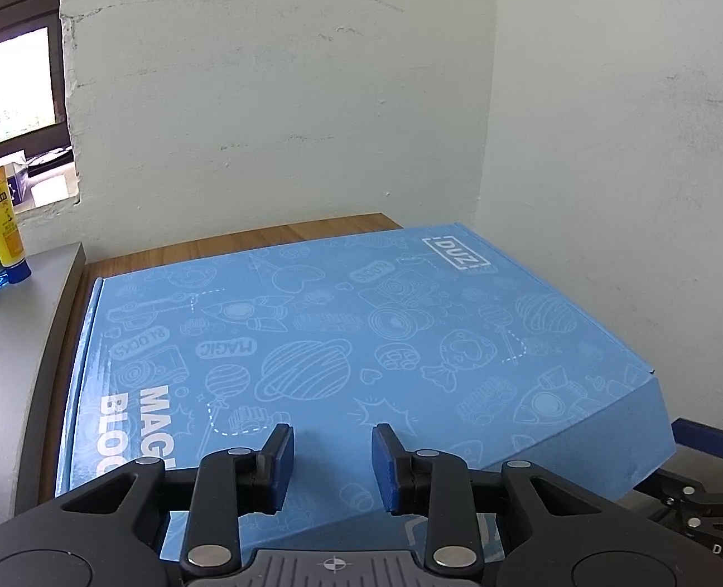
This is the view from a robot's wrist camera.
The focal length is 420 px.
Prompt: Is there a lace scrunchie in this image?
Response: No.

Prompt: Find a large flat blue cardboard box and give the pixel. Not visible? Then just say "skip".
Response: (366, 349)

Prompt: Which of these two is further from the camera: the spot at (482, 260), the spot at (575, 285)?
Response: My answer is the spot at (575, 285).

Prompt: Do you have the yellow tube in sight?
Response: Yes.

Prompt: So which is further, the spot at (247, 219) or the spot at (651, 238)?
Response: The spot at (247, 219) is the farther one.

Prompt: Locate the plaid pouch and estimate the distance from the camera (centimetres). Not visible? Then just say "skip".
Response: skip

